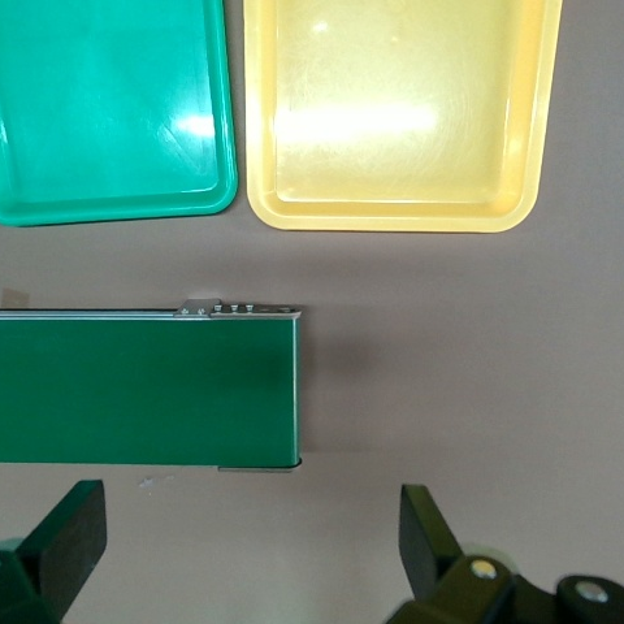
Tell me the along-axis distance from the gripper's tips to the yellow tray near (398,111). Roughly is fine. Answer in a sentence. The along-axis distance from the fingertips to the yellow tray near (398,111) works out to 33 cm.
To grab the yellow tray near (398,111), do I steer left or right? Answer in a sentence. To grasp the yellow tray near (398,111), the jaws have to slide right.
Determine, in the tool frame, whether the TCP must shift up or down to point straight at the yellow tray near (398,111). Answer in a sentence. In the gripper's own frame, pointing straight at the yellow tray near (398,111) requires the gripper to move up.
